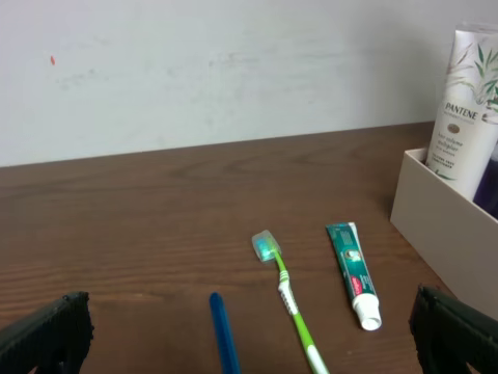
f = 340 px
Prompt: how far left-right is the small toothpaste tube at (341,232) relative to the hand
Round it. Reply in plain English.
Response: Centering the tool tip on the small toothpaste tube at (341,232) calls for a sideways translation of 11 centimetres to the right.

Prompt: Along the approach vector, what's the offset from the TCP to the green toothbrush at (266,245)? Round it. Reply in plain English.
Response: Along the tool axis, the green toothbrush at (266,245) sits beyond the tool tip by 23 centimetres.

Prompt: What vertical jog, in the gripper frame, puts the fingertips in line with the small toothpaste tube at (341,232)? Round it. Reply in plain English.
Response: The up/down move of the end effector in its own frame that lines it up with the small toothpaste tube at (341,232) is 13 centimetres down.

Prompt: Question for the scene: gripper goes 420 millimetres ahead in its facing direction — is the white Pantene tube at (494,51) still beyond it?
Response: Nope.

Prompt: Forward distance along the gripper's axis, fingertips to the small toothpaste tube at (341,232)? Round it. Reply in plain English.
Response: The fingertips would come level with the small toothpaste tube at (341,232) after a forward move of 24 centimetres.

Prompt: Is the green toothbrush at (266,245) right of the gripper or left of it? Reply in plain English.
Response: With respect to the fingers, the green toothbrush at (266,245) is located on the right.

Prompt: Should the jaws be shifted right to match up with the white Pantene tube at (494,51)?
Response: Yep.

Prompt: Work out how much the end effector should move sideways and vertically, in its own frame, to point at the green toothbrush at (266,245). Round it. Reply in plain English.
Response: To line the gripper up with the green toothbrush at (266,245) in its own frame, it should move 2 centimetres to the right and 14 centimetres down.

